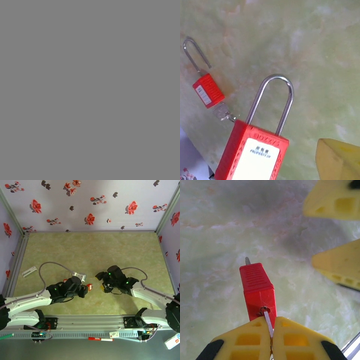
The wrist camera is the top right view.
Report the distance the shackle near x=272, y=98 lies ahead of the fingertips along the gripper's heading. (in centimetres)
about 13.2 cm
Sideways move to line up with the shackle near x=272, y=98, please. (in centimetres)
right: 3.3 cm
